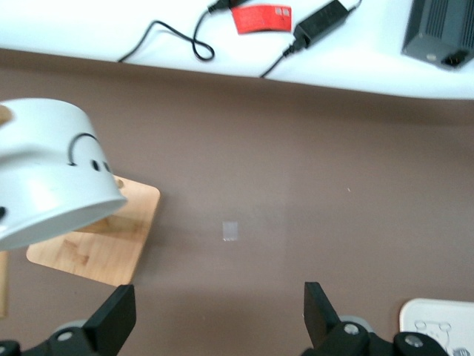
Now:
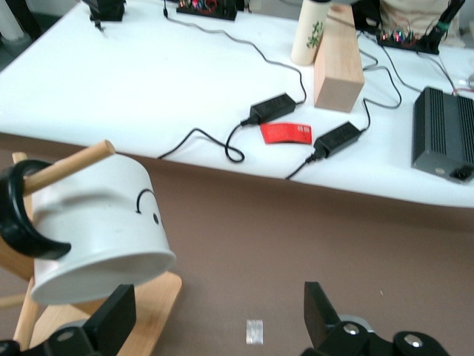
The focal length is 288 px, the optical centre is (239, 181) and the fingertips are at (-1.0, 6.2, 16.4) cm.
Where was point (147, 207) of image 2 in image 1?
[84, 154]
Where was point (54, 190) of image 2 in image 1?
out of view
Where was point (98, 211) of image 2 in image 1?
[26, 171]
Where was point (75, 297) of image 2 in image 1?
[42, 237]
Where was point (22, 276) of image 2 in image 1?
out of view
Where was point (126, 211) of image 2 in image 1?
[58, 166]
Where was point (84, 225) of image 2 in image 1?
[15, 187]
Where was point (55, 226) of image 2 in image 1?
out of view
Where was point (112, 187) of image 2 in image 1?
[36, 142]
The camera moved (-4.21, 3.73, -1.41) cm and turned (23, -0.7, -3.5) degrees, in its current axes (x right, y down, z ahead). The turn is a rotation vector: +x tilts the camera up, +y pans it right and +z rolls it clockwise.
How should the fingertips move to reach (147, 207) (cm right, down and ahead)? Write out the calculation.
Match in image 1: (84, 154)
Lens distortion: small
Corrected for the turn = (84, 154) rotated by (-23, 0.7, 3.5) degrees = (81, 262)
Shift in x = 81 − 147 = -66 px
Pixels from centre = 81 − 239 = -158 px
Depth = (focal length × move right − pixels from centre × move ahead) / shift = (288 × (-4.21) − (-158) × (-1.41)) / (-66) = (-1212.48 − 222.78) / (-66) = -1435.26 / (-66) = 21.7 cm
Right of the camera = (x − centre x) × depth / focal length = (147 − 239) × 21.7 / 288 = -6.9 cm
Down from the camera = (y − centre y) × depth / focal length = (207 − 181) × 21.7 / 288 = 2.0 cm
Offset = (right, down, depth) − fingertips = (-6.9, 2.0, 21.7) − (-1.0, 6.2, 16.4) = (-5.9, -4.2, 5.3) cm
Between the fingers? no
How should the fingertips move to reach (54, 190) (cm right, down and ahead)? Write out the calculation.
Match in image 1: out of view, so can't triangulate
Estimated depth ≈ 18.9 cm
Right of the camera ≈ -12.3 cm
Down from the camera ≈ 0.6 cm
Offset = (right, down, depth) − fingertips = (-12.3, 0.6, 18.9) − (-1.0, 6.2, 16.4) = (-11.3, -5.6, 2.5) cm
Between the fingers? no
